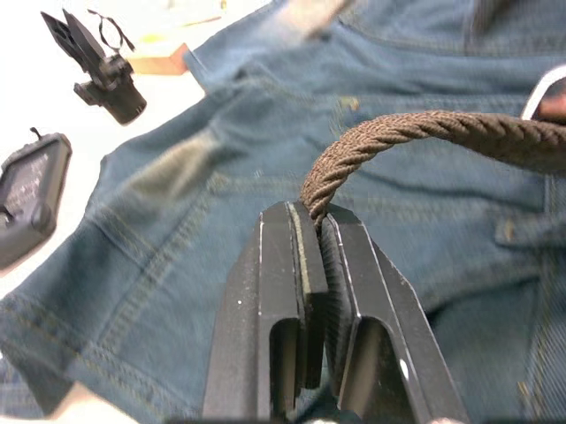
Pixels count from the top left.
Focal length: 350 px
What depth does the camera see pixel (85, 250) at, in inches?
~8.3 inches
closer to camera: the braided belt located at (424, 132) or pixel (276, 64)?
the braided belt located at (424, 132)
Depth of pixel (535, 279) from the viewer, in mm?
~139 millimeters
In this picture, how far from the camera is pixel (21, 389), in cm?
~22.1 centimeters
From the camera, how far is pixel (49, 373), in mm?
~210 millimeters
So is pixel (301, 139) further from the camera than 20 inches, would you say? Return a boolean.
false
